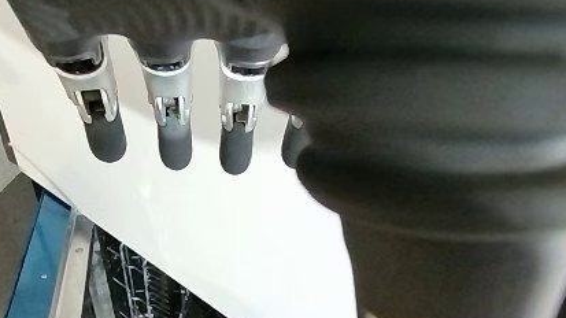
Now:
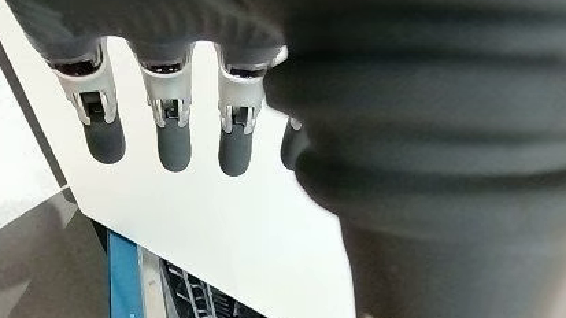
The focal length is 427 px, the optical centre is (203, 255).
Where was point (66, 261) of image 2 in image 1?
[0, 228]
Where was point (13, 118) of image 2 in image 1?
out of view
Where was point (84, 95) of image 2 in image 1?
on the gripper
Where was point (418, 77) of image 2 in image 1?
on the gripper
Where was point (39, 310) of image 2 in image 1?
out of view
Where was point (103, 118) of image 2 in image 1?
on the gripper
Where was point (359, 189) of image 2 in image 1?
on the gripper
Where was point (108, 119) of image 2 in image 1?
on the gripper
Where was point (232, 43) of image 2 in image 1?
on the gripper
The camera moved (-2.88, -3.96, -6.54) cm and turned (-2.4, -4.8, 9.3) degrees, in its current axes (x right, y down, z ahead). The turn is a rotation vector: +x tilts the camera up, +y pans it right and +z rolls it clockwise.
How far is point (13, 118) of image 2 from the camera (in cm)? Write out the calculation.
Match in image 1: out of view, so can't triangulate
Estimated depth ≈ 67.8 cm
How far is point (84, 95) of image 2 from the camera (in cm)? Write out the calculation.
Match in image 1: it moves with the camera, so can't triangulate
Estimated depth ≈ 14.5 cm
